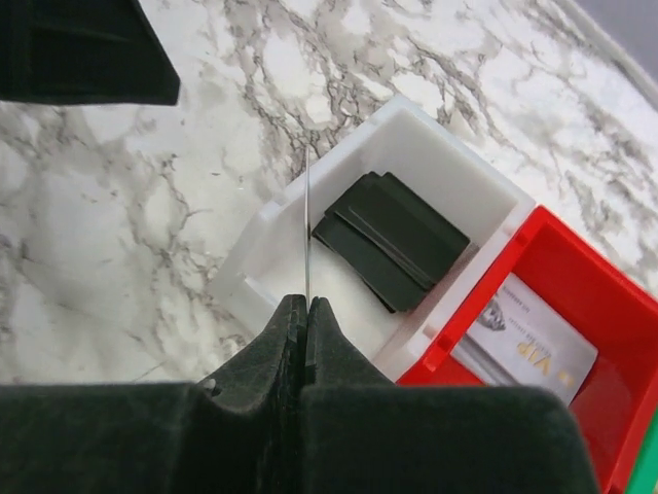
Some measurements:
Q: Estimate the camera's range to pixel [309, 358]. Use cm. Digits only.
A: 9.1
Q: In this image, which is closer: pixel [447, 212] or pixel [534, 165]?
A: pixel [447, 212]
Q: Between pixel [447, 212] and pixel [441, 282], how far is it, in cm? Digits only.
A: 5.8
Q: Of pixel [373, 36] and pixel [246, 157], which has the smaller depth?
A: pixel [246, 157]
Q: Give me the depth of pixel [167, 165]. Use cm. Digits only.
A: 34.1
